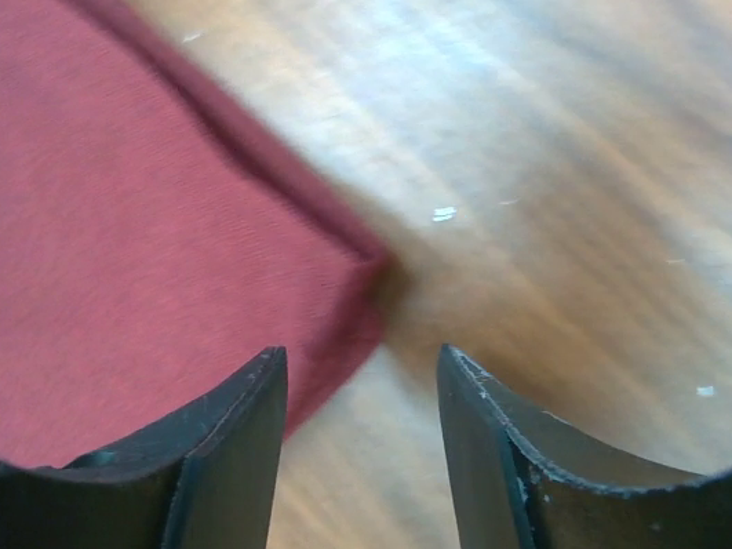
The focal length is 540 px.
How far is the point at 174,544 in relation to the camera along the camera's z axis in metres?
0.06

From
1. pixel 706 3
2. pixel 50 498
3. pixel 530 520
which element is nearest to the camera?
pixel 50 498

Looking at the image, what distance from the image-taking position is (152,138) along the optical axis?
20.8 centimetres

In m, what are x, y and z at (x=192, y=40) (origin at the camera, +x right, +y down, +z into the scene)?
(-0.062, -0.083, 0.195)

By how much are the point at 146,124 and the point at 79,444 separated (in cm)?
14.4

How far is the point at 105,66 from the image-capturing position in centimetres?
21.2

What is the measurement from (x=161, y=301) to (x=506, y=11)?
6.32 inches

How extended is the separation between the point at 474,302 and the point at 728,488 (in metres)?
0.13

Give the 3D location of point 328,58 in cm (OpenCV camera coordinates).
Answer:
(-1.2, -6.9, 17.6)

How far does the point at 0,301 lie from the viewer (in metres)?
0.25

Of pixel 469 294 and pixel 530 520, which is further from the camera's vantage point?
pixel 469 294

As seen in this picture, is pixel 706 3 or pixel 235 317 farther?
pixel 235 317

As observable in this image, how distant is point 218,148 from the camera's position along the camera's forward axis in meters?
0.20

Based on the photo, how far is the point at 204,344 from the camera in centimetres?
21.1

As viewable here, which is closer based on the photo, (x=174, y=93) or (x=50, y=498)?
(x=50, y=498)

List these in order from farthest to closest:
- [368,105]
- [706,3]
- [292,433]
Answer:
[292,433] > [368,105] > [706,3]

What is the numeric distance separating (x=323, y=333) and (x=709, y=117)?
125 millimetres

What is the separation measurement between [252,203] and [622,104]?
0.12 m

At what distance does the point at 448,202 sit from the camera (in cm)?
16.7

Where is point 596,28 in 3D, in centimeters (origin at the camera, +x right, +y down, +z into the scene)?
(6.1, -6.5, 14.5)

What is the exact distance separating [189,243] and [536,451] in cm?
16.4

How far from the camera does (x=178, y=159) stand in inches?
8.04

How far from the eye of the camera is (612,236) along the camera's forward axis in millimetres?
150
